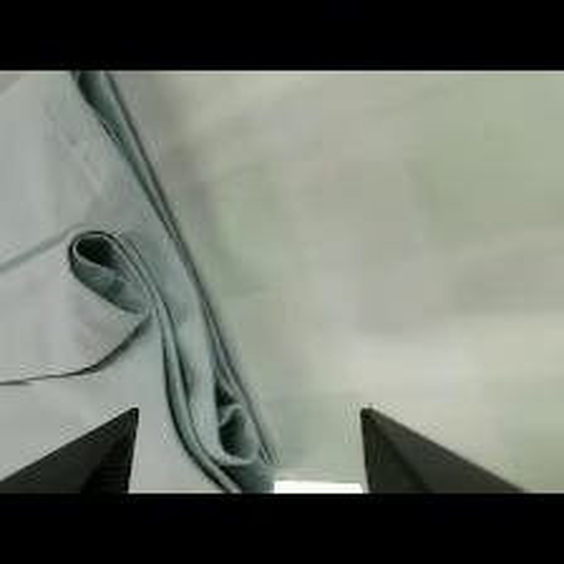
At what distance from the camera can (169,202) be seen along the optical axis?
0.219m

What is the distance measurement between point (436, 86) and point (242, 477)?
0.169 meters

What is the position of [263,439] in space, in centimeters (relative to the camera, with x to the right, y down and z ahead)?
(0.8, 5.3, 24.4)

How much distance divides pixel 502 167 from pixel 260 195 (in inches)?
3.02

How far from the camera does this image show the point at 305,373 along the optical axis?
0.219 m

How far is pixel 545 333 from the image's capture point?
0.168 meters

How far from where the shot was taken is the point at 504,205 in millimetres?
158

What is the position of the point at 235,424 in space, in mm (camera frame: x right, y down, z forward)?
(-4, 46, 241)

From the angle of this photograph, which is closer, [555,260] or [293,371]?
[555,260]

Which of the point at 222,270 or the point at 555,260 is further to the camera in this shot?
the point at 222,270

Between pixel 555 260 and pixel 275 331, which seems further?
pixel 275 331

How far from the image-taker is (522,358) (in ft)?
0.572

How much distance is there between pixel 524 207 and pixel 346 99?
0.058m

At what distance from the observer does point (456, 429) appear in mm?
196

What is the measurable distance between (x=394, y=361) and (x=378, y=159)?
0.068 meters

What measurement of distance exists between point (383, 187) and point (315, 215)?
2.5 cm

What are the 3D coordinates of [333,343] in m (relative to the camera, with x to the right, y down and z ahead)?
(0.032, 0.011, 0.207)

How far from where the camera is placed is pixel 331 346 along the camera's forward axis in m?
0.208

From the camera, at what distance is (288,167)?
188mm

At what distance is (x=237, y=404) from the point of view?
23.7 cm

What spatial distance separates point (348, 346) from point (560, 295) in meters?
0.069
